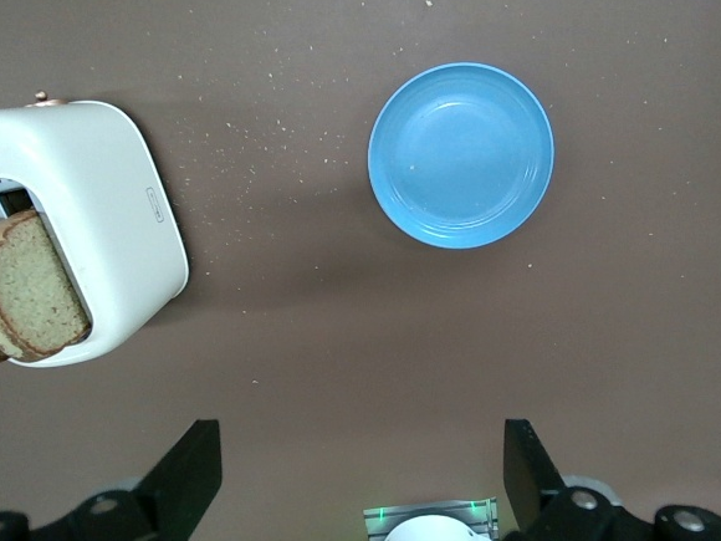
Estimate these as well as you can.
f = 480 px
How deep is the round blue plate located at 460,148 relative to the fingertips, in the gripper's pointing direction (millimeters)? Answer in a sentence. It's 375 millimeters.
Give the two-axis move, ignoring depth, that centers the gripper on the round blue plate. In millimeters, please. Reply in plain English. Needs 82 millimeters right and 138 millimeters up to point at the round blue plate.
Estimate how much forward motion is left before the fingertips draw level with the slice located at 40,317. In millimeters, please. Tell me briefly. About 207 millimeters along the axis.
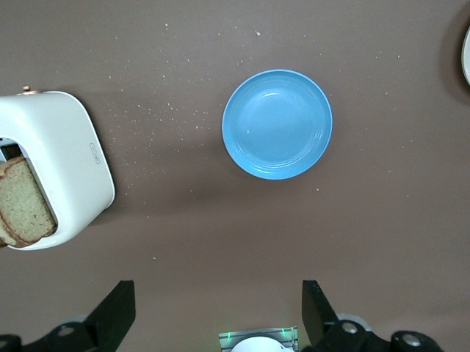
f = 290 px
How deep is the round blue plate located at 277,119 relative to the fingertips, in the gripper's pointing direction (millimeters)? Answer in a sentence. It's 372 millimeters.
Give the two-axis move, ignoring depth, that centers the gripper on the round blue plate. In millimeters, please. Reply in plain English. Needs 84 millimeters right and 140 millimeters up to point at the round blue plate.
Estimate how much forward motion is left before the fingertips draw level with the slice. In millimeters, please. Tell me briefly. About 202 millimeters along the axis.
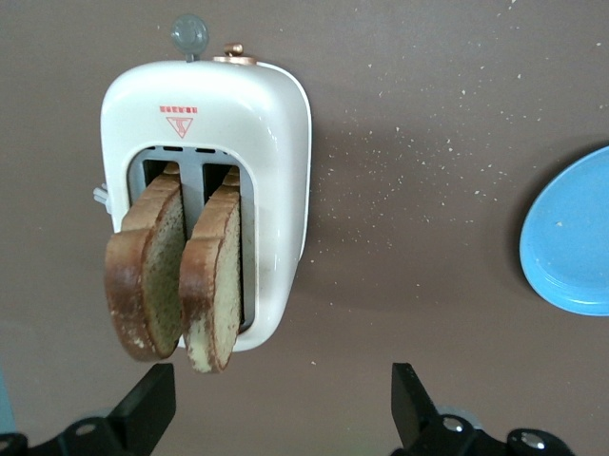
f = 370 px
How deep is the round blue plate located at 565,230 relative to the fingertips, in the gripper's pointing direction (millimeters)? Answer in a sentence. It's 235 millimeters.
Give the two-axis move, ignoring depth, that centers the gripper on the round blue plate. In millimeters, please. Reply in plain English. Needs 288 millimeters right and 44 millimeters up to point at the round blue plate.
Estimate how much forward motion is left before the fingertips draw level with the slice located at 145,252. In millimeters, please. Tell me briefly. About 42 millimeters along the axis.
